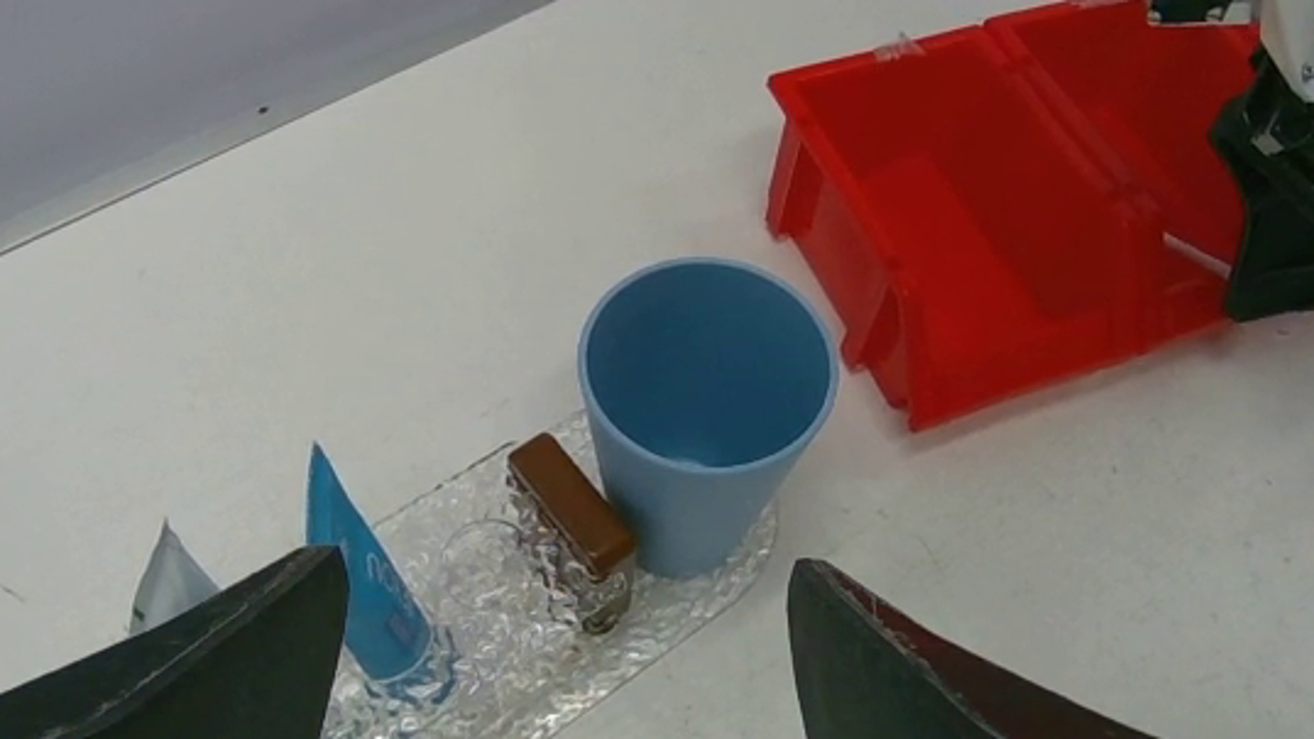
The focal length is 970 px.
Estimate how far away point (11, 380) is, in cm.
47.3
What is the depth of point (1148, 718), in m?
0.399
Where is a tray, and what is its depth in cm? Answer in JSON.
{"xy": [505, 720], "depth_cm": 39.5}
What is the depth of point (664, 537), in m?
0.371
